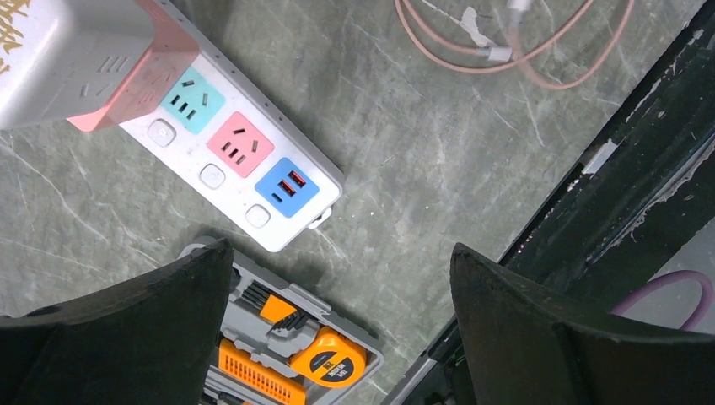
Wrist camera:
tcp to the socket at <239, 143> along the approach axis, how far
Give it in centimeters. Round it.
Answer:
10 cm from the fingertips.
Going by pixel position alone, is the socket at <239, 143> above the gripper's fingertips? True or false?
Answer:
True.
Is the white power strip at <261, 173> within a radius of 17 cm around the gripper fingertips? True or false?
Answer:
True
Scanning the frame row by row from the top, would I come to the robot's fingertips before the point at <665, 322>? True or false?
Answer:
True.
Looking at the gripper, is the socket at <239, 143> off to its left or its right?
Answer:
I'm going with left.
